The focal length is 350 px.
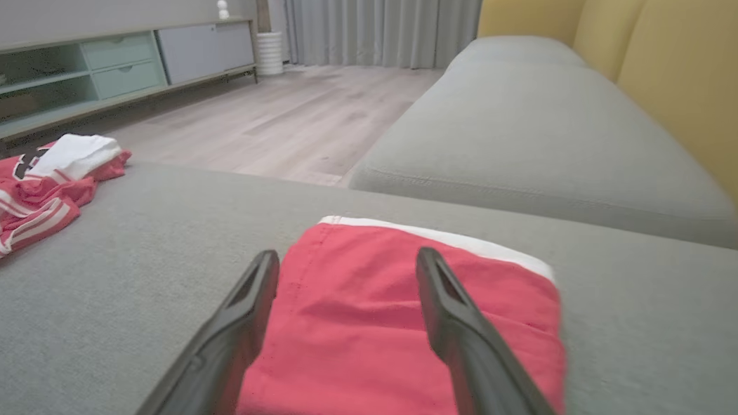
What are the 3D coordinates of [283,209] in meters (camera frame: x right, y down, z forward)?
(-0.091, 0.002, 0.363)

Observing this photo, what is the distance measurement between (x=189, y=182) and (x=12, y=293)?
0.22 m

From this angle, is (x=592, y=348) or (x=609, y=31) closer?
(x=592, y=348)

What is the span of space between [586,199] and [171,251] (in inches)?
19.89

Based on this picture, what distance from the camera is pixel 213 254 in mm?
287

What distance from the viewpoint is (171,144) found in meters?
1.69

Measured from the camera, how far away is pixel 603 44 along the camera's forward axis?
5.012ft

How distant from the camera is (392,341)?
17.3 cm

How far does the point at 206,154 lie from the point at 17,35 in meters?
1.24

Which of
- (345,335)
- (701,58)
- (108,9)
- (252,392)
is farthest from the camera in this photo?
(108,9)

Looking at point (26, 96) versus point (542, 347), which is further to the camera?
point (26, 96)

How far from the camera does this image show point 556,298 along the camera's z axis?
0.20 meters

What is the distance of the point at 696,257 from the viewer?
30.9cm

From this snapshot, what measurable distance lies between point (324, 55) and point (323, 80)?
0.89m

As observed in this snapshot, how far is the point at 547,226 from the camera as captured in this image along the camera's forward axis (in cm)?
34.9

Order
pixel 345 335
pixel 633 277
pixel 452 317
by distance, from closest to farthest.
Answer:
1. pixel 452 317
2. pixel 345 335
3. pixel 633 277

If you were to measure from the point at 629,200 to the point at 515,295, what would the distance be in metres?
0.38

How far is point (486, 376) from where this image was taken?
0.220 ft

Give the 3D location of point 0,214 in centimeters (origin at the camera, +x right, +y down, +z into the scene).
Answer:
(-39.6, 0.6, 33.0)

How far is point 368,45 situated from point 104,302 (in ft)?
12.56

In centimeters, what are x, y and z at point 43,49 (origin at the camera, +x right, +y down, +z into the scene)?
(-163.1, -80.2, 161.1)

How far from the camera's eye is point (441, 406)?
0.15 metres

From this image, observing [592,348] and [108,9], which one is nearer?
[592,348]
